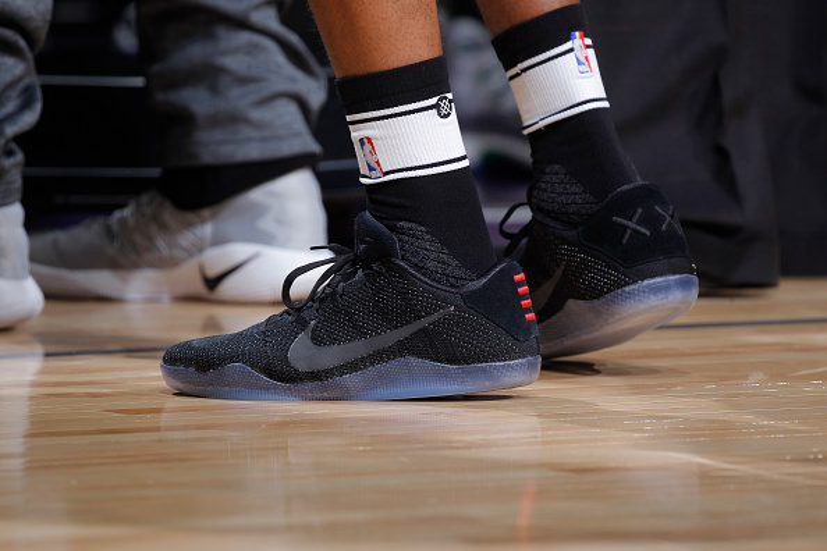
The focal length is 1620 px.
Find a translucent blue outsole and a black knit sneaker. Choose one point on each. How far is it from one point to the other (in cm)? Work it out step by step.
Translucent blue outsole: pixel (358, 381), depth ~ 123.8 cm
Black knit sneaker: pixel (371, 336), depth ~ 123.8 cm
Gap in the image plane ~ 3.6 cm
Depth gap = 123.8 - 123.8 = 0.0 cm
Straight-line distance = sqrt(gap in the image plane**2 + depth gap**2) = sqrt(3.6**2 + 0.0**2) = 3.6 cm
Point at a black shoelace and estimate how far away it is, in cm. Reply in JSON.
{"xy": [329, 277], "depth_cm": 129.8}
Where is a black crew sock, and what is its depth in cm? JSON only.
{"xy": [418, 169], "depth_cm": 122.5}
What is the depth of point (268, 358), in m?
1.25
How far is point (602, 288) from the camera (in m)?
1.33
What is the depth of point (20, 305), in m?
1.70
